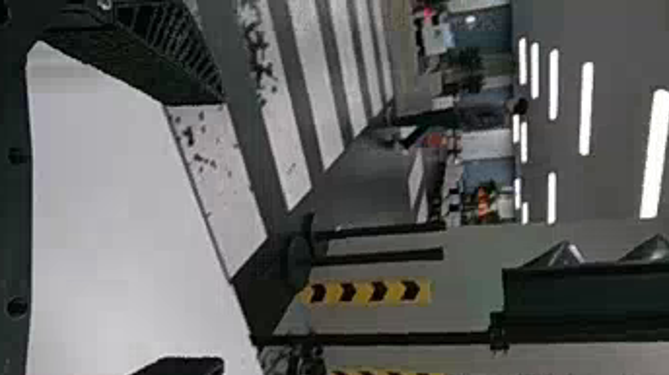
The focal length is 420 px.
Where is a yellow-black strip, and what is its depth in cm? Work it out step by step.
Position in the image: (395, 292)
Opposite edges: (300, 295), (430, 290)
Size in the image = √((430 - 300)² + (295 - 290)²) = 130 px
Physical size ≈ 79.3 cm
Depth = focal length · physical size / size in the image = 420 · 79.3 / 130 = 256.2 cm
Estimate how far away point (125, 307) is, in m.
0.415
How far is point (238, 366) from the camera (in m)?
0.592
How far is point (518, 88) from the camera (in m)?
12.038
